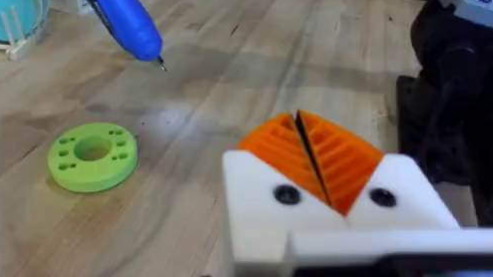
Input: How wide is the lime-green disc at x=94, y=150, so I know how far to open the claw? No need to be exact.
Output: about 4 inches
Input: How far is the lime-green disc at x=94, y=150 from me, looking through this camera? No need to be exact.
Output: about 16 inches
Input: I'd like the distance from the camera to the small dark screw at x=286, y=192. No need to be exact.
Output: about 5 inches
